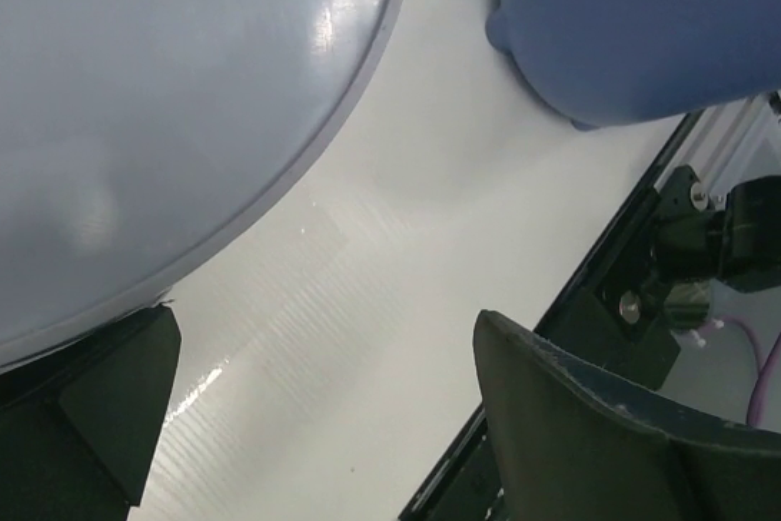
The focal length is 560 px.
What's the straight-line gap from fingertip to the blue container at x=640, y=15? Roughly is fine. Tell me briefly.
approx 14 inches

